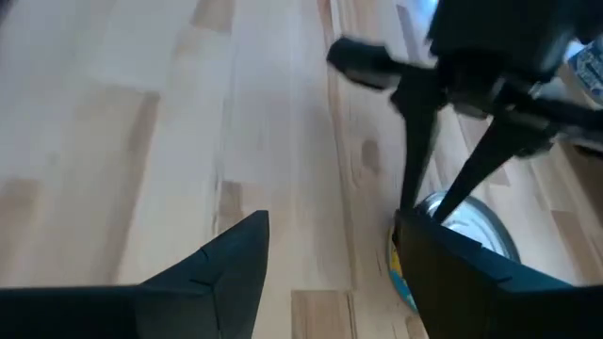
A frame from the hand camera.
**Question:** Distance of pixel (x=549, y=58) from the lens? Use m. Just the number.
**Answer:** 0.118

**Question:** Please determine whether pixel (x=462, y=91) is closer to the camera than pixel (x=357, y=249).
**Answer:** Yep

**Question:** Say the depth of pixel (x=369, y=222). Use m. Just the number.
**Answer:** 0.214

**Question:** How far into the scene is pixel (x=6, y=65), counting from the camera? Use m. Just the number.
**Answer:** 0.171

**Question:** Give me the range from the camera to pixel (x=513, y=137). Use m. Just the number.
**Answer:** 0.163

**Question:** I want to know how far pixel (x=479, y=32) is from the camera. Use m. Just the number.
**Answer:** 0.125

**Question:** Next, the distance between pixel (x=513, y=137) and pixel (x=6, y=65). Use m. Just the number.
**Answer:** 0.284

